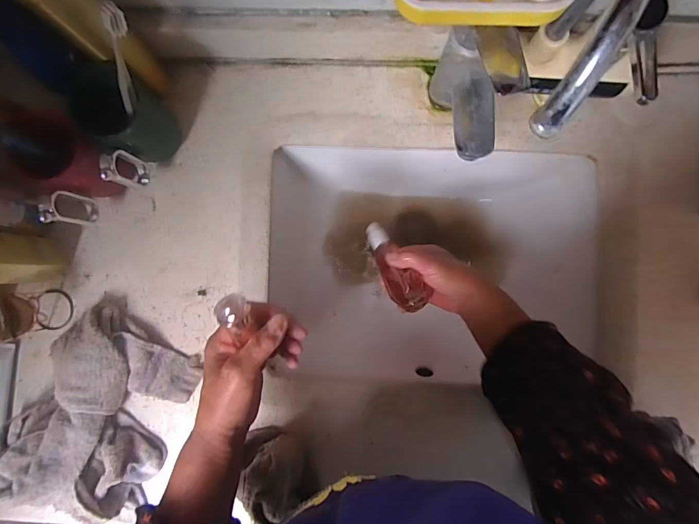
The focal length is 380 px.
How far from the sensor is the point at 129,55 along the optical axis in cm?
40.9

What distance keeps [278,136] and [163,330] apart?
27.6cm

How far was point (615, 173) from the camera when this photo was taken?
1.496 ft

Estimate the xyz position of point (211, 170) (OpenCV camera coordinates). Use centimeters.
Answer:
(-17.1, -11.3, 46.9)

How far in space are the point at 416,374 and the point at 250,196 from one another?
308mm

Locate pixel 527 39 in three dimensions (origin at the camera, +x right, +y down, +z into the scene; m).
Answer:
(0.176, -0.220, 0.376)

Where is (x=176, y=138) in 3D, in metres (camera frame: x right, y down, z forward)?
(-0.212, -0.151, 0.465)

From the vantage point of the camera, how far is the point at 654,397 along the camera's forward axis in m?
0.441

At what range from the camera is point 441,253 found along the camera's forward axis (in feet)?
1.492

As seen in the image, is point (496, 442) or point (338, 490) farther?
point (496, 442)

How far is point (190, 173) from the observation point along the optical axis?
1.548 feet

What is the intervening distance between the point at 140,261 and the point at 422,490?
1.306 ft

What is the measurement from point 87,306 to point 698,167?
74.5 centimetres

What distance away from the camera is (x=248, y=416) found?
0.351 metres

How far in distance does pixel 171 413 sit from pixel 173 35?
1.445 ft

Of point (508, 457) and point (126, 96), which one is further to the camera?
point (508, 457)

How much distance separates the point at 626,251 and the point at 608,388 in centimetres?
20.2

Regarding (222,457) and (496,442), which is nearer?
(222,457)

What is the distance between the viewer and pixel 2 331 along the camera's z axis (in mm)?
400

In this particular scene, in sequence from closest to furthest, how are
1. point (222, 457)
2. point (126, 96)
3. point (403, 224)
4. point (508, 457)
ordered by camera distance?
point (222, 457), point (126, 96), point (508, 457), point (403, 224)

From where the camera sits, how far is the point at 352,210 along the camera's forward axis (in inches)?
23.55

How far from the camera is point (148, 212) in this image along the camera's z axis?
1.533ft

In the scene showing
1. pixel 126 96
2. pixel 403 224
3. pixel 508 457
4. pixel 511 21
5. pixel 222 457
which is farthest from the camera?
pixel 403 224
